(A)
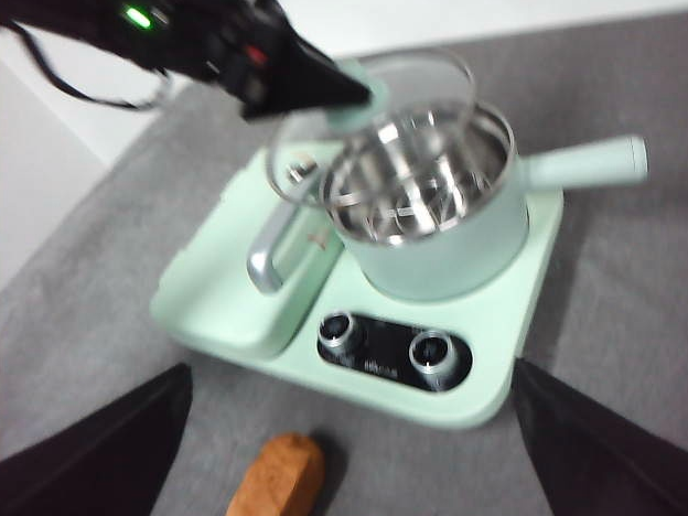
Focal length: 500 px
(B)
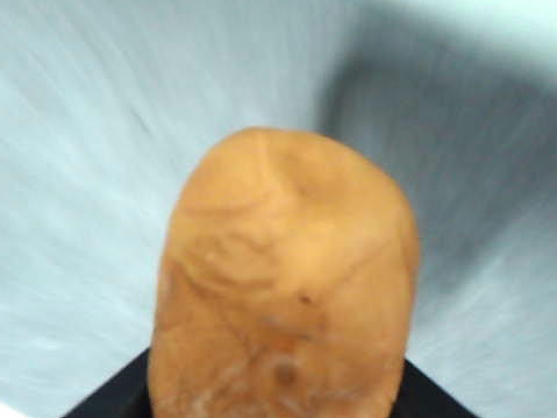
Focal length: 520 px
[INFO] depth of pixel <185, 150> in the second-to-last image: 86.5 cm.
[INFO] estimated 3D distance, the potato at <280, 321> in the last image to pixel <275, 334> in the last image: 0.2 cm.
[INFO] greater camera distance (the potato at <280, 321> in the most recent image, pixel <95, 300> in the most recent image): Pixel <95, 300> in the most recent image.
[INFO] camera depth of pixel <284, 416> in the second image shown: 8.5 cm.
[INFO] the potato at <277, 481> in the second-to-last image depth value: 37.9 cm.
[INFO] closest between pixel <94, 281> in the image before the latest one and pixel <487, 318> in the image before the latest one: Pixel <487, 318> in the image before the latest one.
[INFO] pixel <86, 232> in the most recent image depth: 20.0 cm.
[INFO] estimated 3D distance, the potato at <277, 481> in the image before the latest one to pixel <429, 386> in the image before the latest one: 13.7 cm.
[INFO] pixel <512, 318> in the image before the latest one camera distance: 36.8 cm.
